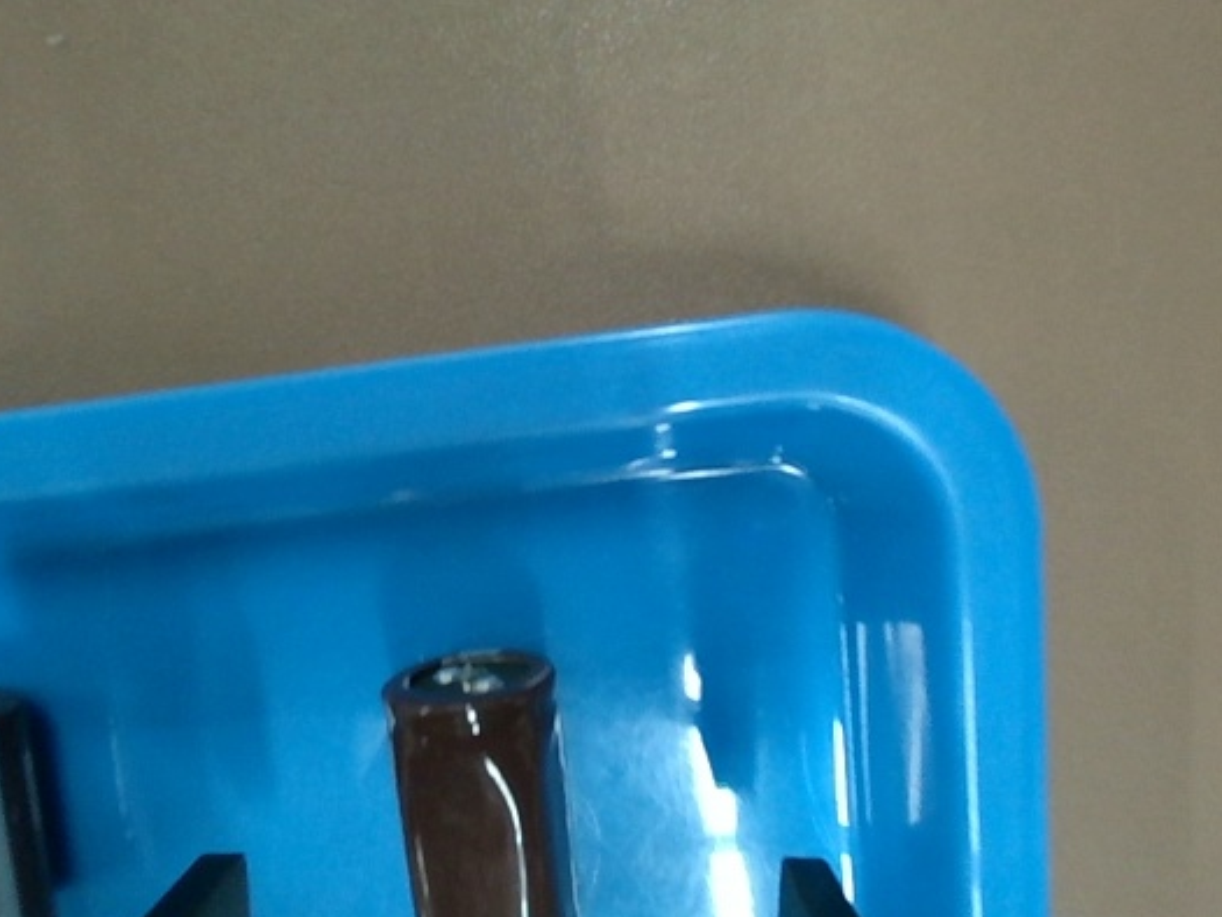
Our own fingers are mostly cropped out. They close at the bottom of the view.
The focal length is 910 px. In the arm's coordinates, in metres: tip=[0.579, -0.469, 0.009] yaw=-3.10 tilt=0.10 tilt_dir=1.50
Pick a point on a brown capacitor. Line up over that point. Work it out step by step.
Brown capacitor: pixel (487, 841)
Where the gripper would land: (514, 907)
Error right in the image ≈ -0.002 m
Error up in the image ≈ 0.020 m
Image right, in the arm's axes = (cos(yaw), sin(yaw)) = (cos(-3.10), sin(-3.10)) = (-0.999, -0.042)
Image up, in the arm's axes = (-sin(yaw), cos(yaw)) = (0.042, -0.999)
Move = error right · image right + error up · image up = -0.002 · (-0.999, -0.042) + 0.020 · (0.042, -0.999) = (0.003, -0.020) m
Target = tip + move = (0.579, -0.469) + (0.003, -0.020) = (0.582, -0.489) m
Distance to move = √(0.003² + (-0.020)²) = 0.02022 m
Lined up already (within 0.02 m)? 0.02022 ≥ 0.02, so no
